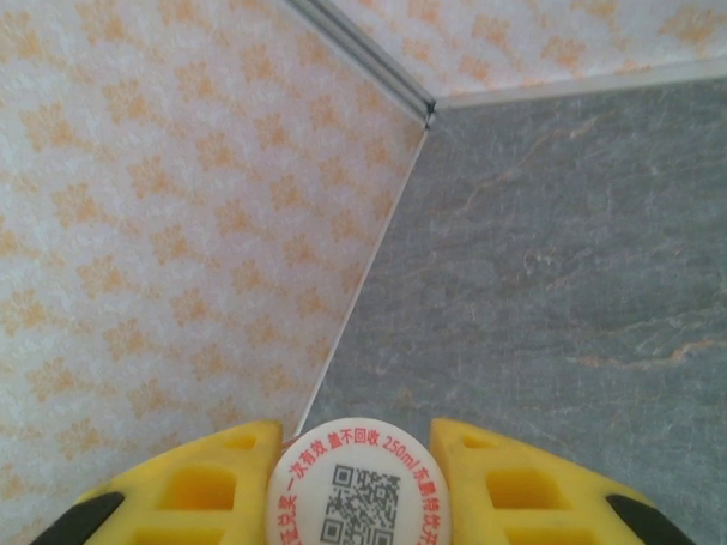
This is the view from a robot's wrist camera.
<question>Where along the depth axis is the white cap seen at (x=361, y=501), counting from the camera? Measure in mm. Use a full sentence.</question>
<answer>Looking through the camera, the white cap seen at (x=361, y=501) is about 68 mm away.</answer>
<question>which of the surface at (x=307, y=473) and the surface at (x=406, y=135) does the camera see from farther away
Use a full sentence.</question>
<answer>Looking at the surface at (x=307, y=473) and the surface at (x=406, y=135), the one further back is the surface at (x=406, y=135).</answer>
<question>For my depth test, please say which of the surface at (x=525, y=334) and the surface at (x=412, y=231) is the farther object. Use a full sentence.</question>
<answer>Given the surface at (x=525, y=334) and the surface at (x=412, y=231), the farther one from the lens is the surface at (x=412, y=231).</answer>
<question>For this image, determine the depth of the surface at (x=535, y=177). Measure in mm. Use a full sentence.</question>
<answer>The depth at the surface at (x=535, y=177) is 583 mm.</answer>
